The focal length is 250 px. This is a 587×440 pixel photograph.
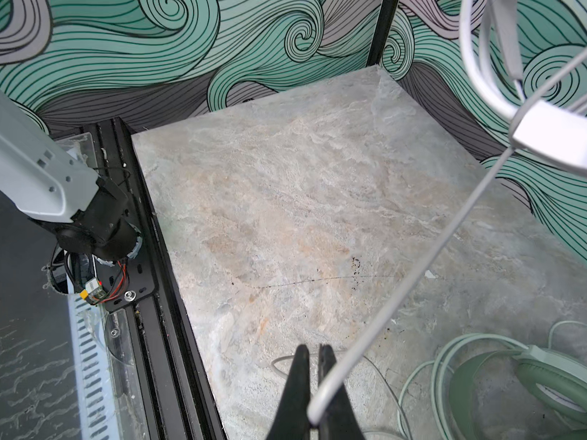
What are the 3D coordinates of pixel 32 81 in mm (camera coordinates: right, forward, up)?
(-472, 489, 237)

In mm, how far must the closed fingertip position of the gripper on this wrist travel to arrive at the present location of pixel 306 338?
324

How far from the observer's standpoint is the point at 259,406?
1.158 ft

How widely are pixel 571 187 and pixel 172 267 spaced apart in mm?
782

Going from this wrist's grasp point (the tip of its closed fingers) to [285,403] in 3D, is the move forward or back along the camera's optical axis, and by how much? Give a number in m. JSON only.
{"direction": "back", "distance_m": 0.028}

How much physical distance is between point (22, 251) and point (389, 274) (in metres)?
0.622

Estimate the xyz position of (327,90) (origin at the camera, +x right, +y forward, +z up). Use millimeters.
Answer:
(97, 683, 340)

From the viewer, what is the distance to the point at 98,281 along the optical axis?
418 millimetres

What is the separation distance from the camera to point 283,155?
568 mm

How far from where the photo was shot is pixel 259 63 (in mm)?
647

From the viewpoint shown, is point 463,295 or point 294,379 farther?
point 463,295

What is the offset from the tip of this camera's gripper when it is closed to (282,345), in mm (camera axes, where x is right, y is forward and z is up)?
(-22, 294, -132)

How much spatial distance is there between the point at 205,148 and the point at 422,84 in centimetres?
60.9

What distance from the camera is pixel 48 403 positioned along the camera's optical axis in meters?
0.352

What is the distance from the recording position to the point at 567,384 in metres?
0.292

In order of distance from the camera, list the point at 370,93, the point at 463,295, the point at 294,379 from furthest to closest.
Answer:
the point at 370,93 > the point at 463,295 > the point at 294,379

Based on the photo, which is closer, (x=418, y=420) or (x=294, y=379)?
(x=294, y=379)

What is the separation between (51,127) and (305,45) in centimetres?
60.4

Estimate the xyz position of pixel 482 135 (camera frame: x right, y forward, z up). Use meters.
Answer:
(0.470, 0.574, 0.196)

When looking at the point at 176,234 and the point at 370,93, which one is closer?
the point at 176,234

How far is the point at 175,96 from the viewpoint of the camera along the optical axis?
2.018 feet

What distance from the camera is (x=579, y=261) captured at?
46.3cm

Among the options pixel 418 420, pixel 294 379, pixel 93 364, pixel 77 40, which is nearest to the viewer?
pixel 294 379

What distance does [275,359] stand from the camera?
14.97 inches

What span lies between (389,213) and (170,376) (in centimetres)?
45.5

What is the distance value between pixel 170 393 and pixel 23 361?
204 millimetres

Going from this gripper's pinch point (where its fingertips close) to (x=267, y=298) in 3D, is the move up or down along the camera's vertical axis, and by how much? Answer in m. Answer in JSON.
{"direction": "down", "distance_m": 0.073}
